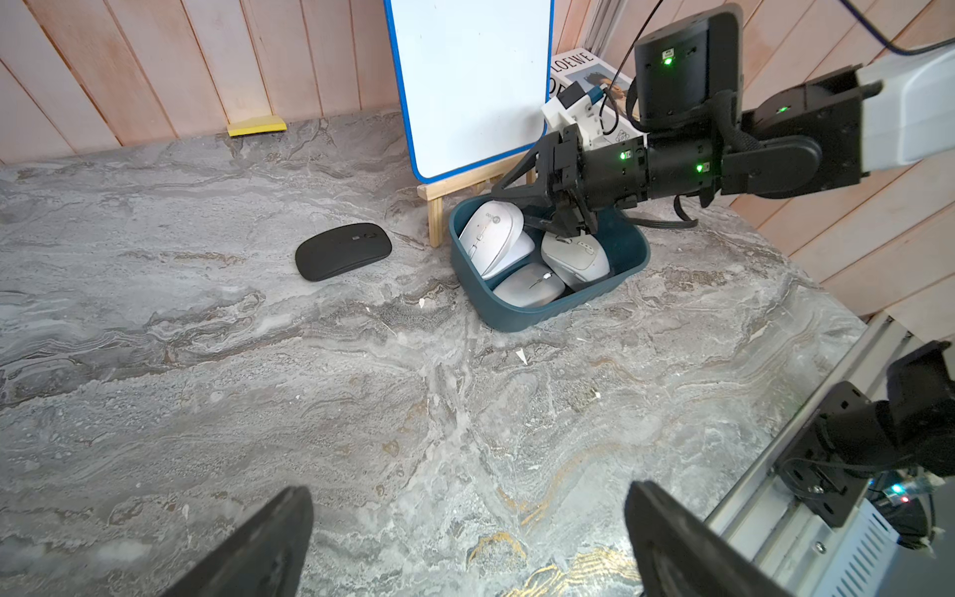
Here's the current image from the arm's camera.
[request] The black mouse near (346, 247) vs. the teal storage box near (621, 239): which is farther from the gripper fingertips?
[A] the teal storage box
[B] the black mouse
[reply] A
[request] The white mouse near (575, 255): which way does the black mouse near (346, 247) have to move to get there, right or left?
[A] left
[B] right
[reply] B
